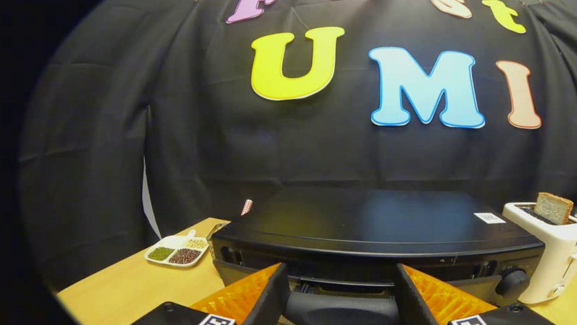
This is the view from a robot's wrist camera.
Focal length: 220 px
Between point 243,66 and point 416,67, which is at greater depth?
point 243,66
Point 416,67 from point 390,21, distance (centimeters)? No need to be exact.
about 24 cm
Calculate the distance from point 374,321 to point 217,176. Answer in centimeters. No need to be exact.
about 74 cm
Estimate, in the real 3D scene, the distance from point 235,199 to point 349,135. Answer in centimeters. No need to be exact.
about 44 cm
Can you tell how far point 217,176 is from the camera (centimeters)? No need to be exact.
about 77 cm
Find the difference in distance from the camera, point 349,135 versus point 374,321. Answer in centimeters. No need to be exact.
about 53 cm
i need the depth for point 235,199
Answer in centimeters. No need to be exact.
about 75 cm
